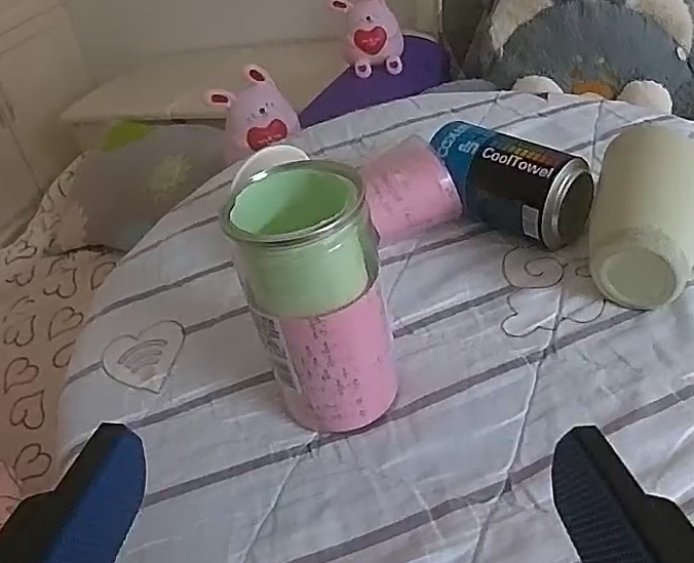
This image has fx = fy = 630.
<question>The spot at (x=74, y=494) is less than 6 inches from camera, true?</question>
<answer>Yep</answer>
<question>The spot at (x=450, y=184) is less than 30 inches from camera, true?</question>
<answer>Yep</answer>
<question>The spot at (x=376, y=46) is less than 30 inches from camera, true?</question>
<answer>Nope</answer>
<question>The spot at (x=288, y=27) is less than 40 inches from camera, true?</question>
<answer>Nope</answer>
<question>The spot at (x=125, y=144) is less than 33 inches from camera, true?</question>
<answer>Nope</answer>
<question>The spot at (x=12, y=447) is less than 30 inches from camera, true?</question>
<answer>Nope</answer>
